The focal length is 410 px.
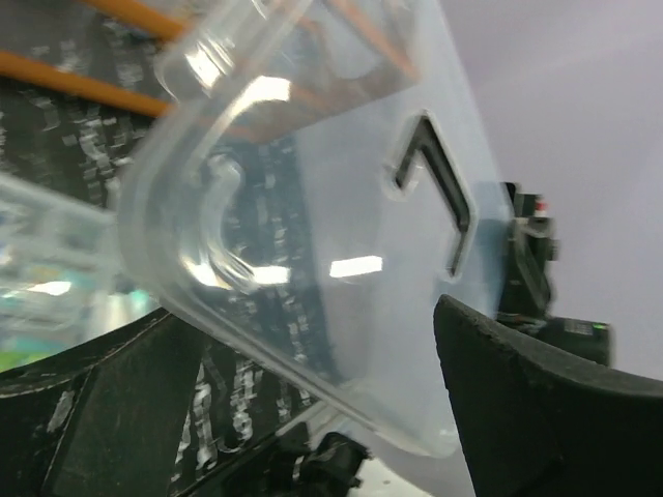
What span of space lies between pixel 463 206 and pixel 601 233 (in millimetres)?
516

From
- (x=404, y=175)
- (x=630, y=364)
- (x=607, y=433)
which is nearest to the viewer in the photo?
(x=607, y=433)

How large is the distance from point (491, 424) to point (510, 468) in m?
0.01

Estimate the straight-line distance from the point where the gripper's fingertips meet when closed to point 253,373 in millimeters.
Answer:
497

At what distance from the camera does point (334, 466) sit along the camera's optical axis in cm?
52.6

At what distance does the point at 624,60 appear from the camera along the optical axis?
1.961ft

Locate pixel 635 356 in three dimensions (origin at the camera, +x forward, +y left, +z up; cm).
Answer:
(58.9, -45.7, -15.5)

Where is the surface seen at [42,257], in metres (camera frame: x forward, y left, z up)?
(0.281, 0.197, -0.004)

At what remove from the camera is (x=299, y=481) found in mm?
536

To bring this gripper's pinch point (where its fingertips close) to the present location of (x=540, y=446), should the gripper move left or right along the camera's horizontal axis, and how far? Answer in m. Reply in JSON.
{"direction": "right", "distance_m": 0.042}

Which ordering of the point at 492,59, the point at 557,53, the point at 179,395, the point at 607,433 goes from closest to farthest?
the point at 607,433 < the point at 179,395 < the point at 557,53 < the point at 492,59

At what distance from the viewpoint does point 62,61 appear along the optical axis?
0.43 m

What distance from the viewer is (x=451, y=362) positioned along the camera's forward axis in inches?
5.07

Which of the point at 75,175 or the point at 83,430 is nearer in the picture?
the point at 83,430

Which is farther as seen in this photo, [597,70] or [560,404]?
[597,70]

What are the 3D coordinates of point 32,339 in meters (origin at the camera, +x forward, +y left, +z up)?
(0.264, 0.192, -0.058)

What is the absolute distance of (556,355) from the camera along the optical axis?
0.09m

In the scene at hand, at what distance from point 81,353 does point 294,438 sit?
2.046ft

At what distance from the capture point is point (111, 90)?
45.2cm

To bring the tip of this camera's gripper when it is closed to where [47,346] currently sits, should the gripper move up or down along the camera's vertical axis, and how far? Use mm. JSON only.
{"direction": "down", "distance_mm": 45}

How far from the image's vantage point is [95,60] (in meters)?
0.47

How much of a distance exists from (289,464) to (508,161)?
0.59m

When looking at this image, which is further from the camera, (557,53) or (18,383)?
(557,53)

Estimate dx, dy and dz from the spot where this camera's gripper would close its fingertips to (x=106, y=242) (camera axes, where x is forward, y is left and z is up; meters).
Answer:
(0.170, 0.170, 0.026)

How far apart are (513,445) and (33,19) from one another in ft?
1.81

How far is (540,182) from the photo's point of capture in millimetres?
654

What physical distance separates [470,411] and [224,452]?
19.95 inches
